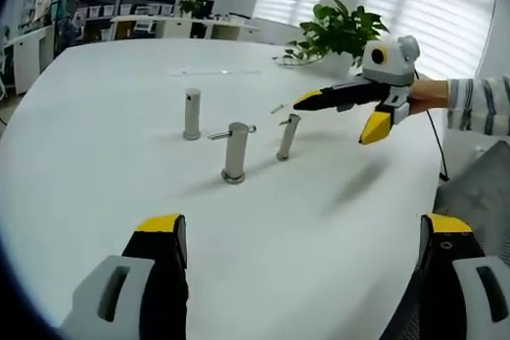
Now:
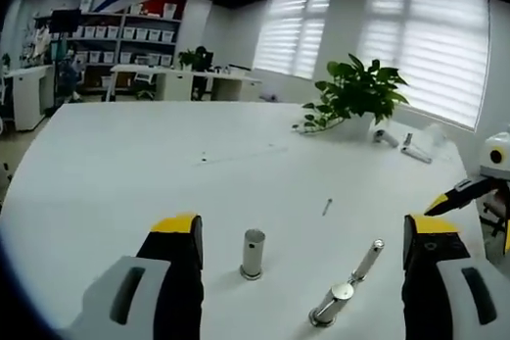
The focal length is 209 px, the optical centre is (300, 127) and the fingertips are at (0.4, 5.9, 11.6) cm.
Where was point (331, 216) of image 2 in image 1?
[279, 115]
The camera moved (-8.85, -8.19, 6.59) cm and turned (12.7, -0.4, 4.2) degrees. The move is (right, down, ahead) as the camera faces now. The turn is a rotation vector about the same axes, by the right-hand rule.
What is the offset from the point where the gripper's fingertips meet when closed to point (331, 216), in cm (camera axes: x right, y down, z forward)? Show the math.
In image 1: (279, 115)
Lens distortion: too large to triangulate
Depth ≈ 32.8 cm
Right of the camera ≈ 5.3 cm
Down from the camera ≈ 14.9 cm
Offset = (right, down, depth) - fingertips = (5.3, 14.9, 32.8) - (0.4, 5.9, 11.6) = (4.9, 9.0, 21.2) cm
If I closed now, would that point be between the fingertips? no
